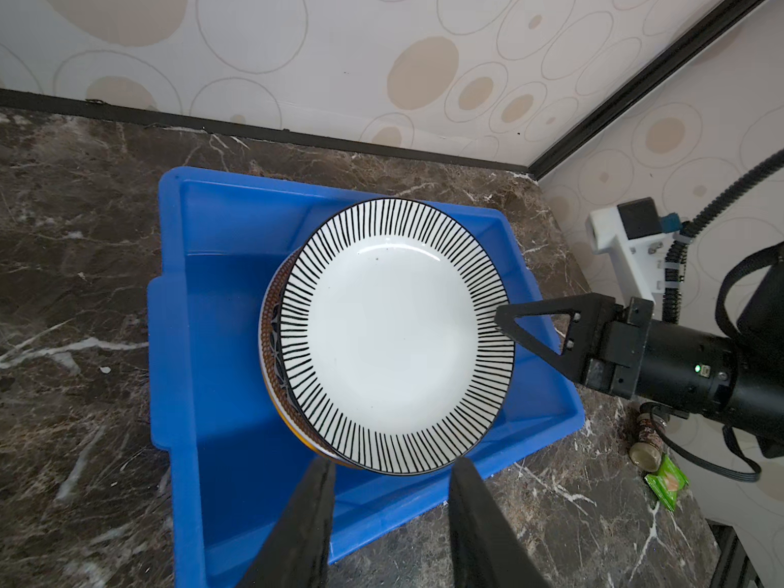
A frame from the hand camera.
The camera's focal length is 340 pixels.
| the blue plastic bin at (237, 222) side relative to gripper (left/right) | Left. |
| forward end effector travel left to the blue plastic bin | 21.6 centimeters. |
